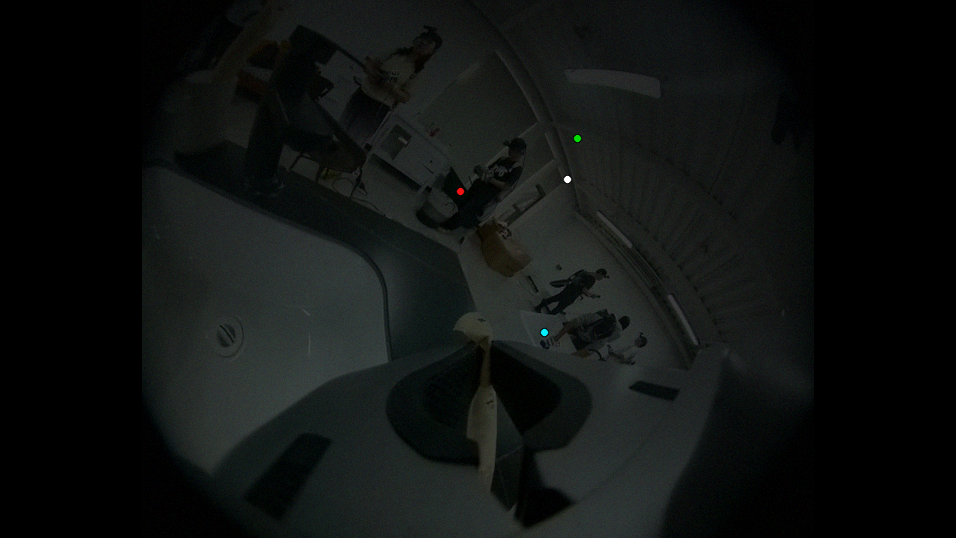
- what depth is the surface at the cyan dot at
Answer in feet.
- approx. 5.9 feet
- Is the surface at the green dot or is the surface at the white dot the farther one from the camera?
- the surface at the white dot
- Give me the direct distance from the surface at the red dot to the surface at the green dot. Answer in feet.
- approx. 8.5 feet
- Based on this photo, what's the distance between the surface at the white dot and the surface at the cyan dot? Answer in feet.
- approx. 12.9 feet
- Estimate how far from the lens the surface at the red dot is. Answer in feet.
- approx. 7.6 feet
